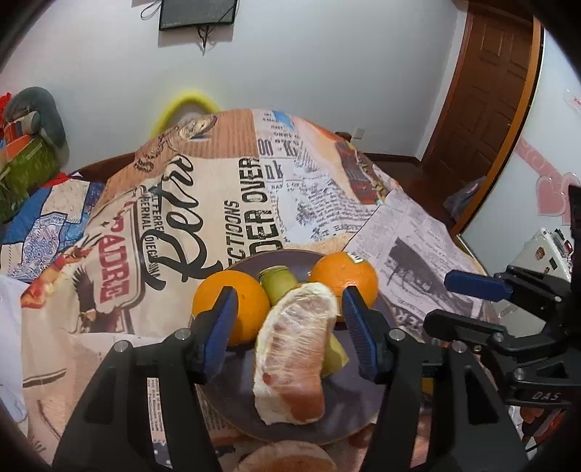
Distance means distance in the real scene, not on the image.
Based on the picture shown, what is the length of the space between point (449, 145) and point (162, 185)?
2263 mm

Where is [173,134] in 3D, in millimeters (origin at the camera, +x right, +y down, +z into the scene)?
(-293, -248, 458)

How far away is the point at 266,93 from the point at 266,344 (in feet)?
4.57

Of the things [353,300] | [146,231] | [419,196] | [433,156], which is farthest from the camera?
[433,156]

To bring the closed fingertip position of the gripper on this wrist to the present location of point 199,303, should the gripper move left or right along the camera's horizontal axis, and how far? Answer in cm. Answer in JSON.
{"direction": "left", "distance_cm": 6.9}

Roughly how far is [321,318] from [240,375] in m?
0.08

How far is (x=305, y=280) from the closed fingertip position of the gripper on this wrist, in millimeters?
95

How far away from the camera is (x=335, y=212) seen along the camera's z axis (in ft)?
1.05

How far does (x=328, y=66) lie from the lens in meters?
1.13

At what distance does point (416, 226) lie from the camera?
34.0 centimetres

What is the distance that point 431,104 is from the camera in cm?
157.6

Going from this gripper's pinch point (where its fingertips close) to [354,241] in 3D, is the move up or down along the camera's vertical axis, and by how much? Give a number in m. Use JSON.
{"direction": "up", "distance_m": 0.026}

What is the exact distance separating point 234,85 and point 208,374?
1385 millimetres

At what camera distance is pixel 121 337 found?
0.14m

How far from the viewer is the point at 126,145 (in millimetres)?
1017

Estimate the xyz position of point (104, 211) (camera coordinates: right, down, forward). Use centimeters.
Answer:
(-35.8, -4.3, 31.6)

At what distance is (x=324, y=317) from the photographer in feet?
0.50

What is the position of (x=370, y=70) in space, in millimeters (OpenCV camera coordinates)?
(570, -1178, 1211)

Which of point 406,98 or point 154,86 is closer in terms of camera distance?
point 154,86

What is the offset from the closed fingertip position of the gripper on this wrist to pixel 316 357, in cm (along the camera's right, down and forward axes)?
(1.8, 5.4, 1.2)

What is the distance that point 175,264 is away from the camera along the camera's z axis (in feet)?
0.72

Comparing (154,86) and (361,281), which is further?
(154,86)

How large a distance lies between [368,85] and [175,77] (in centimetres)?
129.6

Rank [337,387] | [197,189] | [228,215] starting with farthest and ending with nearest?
[197,189], [228,215], [337,387]

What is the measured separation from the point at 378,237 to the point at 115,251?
1.125 feet

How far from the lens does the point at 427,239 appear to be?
33.0cm
